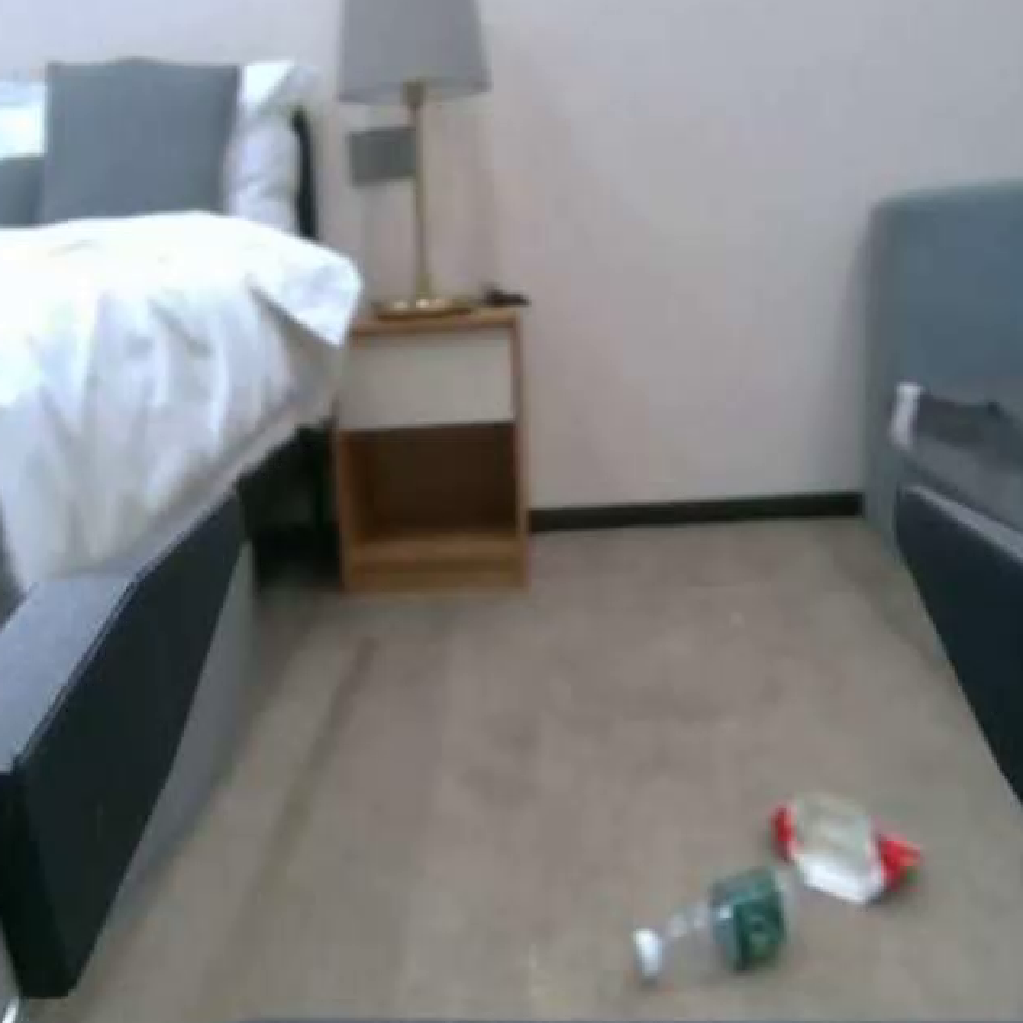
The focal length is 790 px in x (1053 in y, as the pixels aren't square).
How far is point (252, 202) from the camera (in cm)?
168.4
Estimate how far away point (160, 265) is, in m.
1.104
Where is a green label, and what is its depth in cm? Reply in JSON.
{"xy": [749, 901], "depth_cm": 77.1}
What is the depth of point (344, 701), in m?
1.312
